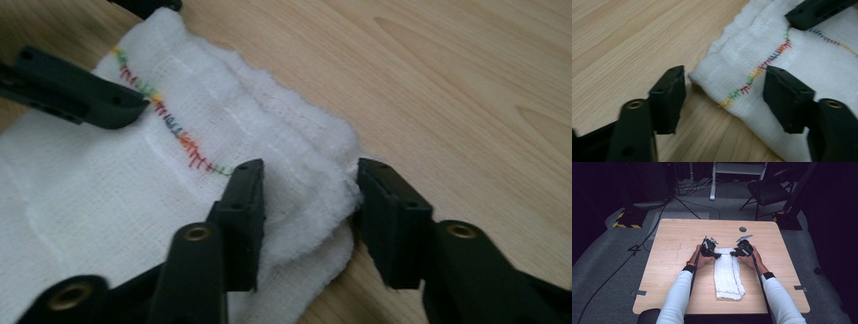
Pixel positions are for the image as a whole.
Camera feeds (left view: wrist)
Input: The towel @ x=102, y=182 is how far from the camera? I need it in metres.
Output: 0.10 metres.
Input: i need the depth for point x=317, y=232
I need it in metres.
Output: 0.08 metres.
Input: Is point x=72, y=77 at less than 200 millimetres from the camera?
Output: Yes.
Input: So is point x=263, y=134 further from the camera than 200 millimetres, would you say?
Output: No.
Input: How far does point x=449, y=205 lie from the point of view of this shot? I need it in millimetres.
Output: 109 millimetres.
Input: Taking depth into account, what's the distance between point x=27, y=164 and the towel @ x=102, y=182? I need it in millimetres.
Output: 30 millimetres.
